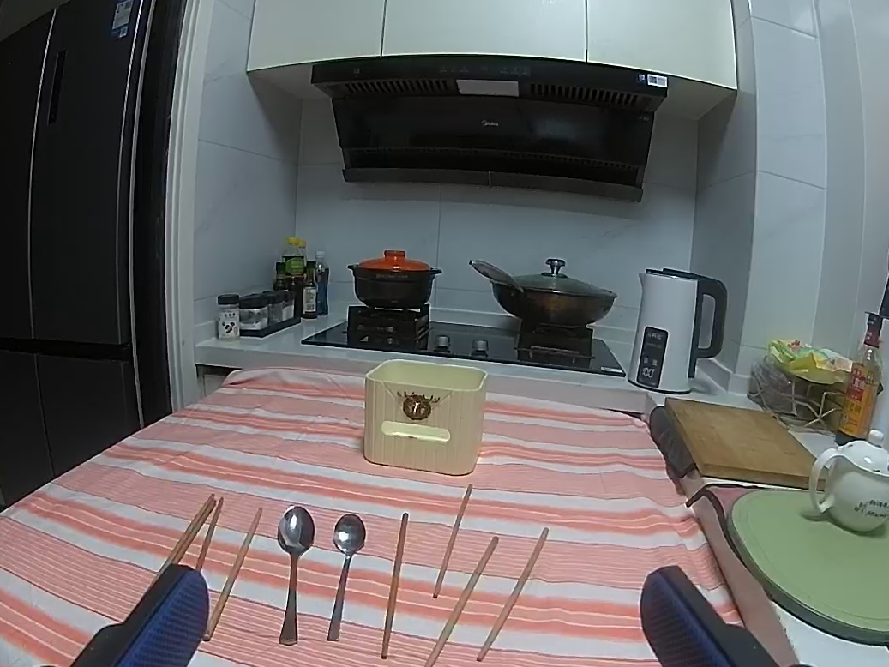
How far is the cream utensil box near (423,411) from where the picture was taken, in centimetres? 72.0 cm
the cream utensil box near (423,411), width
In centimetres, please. 16.4 cm
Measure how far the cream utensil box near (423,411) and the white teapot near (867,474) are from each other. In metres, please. 0.570 m
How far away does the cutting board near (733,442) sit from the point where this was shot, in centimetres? 68.5 cm
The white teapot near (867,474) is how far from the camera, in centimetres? 41.5 cm
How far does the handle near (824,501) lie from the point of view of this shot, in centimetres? 46.0 cm
